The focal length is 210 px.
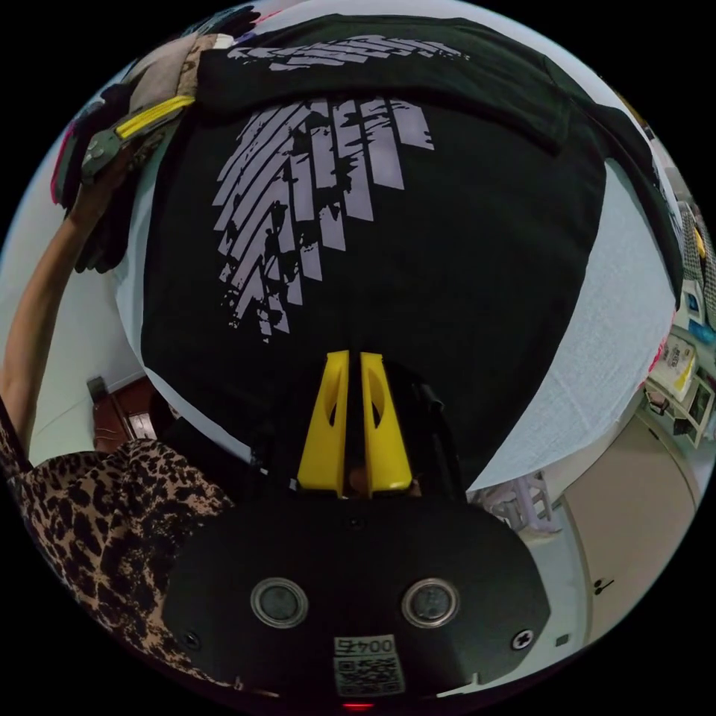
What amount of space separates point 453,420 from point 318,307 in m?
0.16

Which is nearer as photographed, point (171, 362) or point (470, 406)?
point (470, 406)

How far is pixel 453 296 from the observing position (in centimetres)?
14.2

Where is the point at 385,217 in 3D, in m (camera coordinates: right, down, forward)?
(0.022, -0.110, 0.133)

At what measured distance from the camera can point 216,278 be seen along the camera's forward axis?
0.19 metres

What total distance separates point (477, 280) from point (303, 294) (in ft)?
0.47

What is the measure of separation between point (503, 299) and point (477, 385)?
7.4 centimetres

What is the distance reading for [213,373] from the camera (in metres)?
0.24

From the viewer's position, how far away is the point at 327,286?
164 mm

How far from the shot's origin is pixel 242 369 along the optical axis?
0.22m

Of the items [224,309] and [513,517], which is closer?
[224,309]

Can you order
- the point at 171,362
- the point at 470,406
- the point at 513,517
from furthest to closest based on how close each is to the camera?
the point at 513,517
the point at 171,362
the point at 470,406

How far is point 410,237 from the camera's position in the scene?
0.442ft

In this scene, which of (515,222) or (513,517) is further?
(513,517)

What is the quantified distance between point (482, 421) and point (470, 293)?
0.12 metres

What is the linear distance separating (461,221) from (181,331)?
355 mm

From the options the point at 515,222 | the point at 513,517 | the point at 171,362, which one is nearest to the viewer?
the point at 515,222

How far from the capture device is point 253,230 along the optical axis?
0.16 m

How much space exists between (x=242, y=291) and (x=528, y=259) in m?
0.26

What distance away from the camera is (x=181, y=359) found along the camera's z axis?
0.25 metres

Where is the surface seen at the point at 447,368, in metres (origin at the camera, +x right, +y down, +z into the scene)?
(0.075, 0.004, 0.163)

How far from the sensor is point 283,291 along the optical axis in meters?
0.17

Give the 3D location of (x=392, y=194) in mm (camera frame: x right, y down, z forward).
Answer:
(27, -128, 125)
